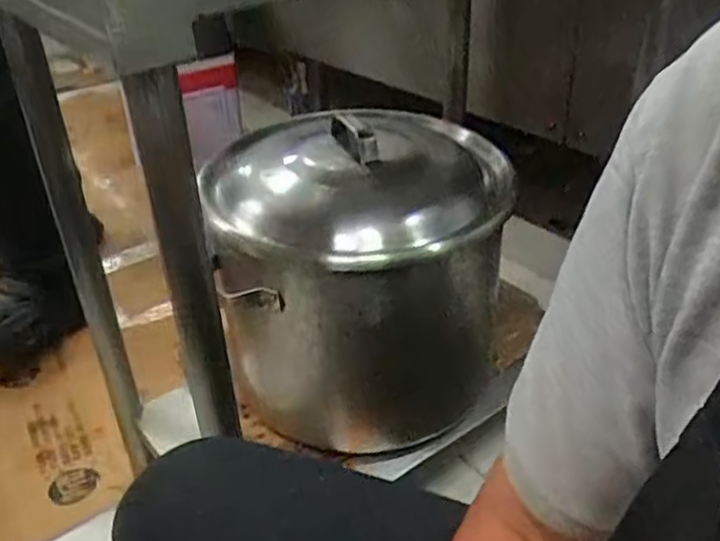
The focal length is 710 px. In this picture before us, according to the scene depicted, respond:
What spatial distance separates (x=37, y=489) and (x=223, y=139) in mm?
1099

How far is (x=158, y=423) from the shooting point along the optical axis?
1.00 m

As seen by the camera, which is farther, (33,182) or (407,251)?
(33,182)

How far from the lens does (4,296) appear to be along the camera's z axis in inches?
50.62

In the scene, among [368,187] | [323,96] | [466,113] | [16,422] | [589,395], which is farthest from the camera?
[323,96]

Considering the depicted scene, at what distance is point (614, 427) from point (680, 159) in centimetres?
11.8

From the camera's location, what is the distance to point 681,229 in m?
0.25

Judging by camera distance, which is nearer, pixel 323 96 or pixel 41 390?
pixel 41 390

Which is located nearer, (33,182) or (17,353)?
(33,182)

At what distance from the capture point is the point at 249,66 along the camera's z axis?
5.258 feet

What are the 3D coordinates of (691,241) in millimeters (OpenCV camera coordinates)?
(116, -10, 249)

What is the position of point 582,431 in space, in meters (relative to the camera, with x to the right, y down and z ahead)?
(0.101, 0.073, 0.320)

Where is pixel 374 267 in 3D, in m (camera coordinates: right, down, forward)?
(0.015, -0.003, 0.758)

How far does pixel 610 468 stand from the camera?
12.42 inches

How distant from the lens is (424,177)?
2.881 feet

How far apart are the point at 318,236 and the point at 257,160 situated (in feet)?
0.82

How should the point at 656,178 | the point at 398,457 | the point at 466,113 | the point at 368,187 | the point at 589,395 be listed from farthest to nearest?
the point at 466,113 > the point at 398,457 > the point at 368,187 > the point at 589,395 > the point at 656,178

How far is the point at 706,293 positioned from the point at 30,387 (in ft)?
4.06

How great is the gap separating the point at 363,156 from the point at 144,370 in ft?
2.56

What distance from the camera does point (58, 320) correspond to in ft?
4.15

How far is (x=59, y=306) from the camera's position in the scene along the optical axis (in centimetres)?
129.2

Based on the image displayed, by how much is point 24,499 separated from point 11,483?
38mm

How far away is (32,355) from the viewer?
1.25 meters
